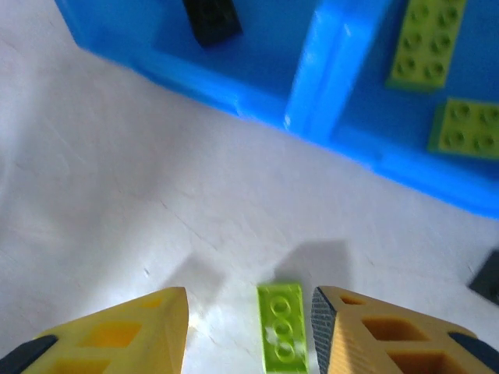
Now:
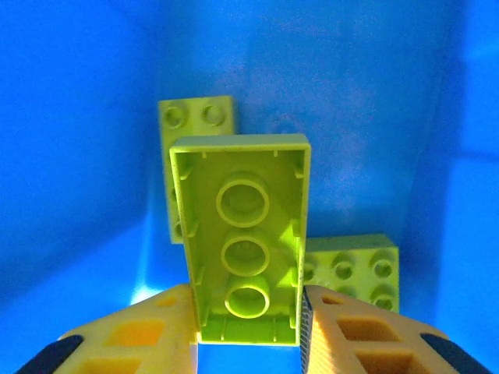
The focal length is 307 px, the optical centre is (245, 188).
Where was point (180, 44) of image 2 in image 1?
out of view
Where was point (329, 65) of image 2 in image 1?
out of view
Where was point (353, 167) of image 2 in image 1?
out of view
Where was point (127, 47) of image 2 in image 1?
out of view
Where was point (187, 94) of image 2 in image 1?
out of view
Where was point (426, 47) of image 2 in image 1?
out of view
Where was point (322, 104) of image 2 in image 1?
out of view
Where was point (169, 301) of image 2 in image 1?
on the gripper
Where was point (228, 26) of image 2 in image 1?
out of view
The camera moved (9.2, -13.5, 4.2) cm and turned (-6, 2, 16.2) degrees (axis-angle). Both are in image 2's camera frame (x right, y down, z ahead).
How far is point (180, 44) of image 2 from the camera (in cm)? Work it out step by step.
Match in image 1: out of view, so can't triangulate
Depth: about 14.0 cm
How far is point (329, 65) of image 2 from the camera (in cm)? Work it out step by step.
Match in image 1: out of view, so can't triangulate
Depth: about 13.5 cm
